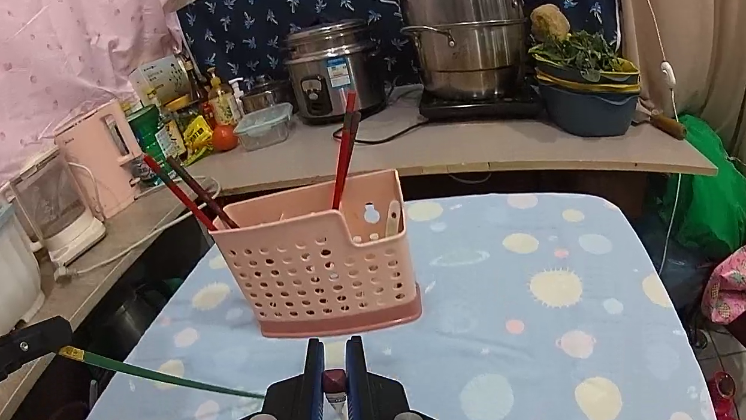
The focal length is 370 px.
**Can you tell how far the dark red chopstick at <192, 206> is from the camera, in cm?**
33.0 centimeters

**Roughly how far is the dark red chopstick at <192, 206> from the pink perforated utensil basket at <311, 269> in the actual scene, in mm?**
130 millimeters

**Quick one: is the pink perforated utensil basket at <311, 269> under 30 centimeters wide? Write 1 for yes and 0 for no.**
1

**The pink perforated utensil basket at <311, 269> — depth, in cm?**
35.6 centimeters

